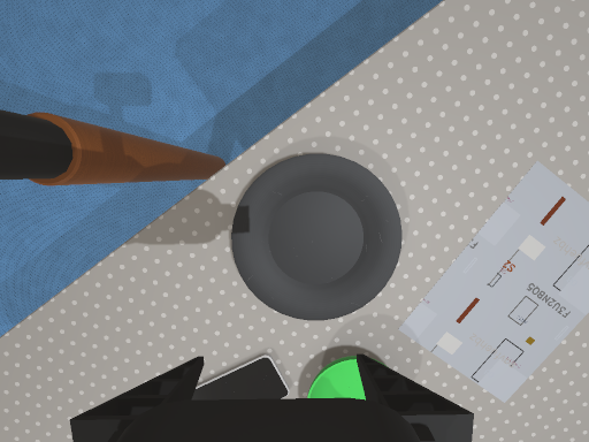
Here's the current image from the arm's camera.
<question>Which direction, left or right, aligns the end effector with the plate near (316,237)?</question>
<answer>Right, that's it.</answer>
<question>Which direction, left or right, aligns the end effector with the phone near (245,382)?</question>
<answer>Left, that's it.</answer>
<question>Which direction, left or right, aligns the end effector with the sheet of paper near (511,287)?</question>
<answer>Right, that's it.</answer>
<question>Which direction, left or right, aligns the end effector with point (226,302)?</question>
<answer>Left, that's it.</answer>
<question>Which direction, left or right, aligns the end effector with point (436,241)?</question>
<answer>Right, that's it.</answer>
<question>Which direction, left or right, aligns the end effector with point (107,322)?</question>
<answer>Left, that's it.</answer>
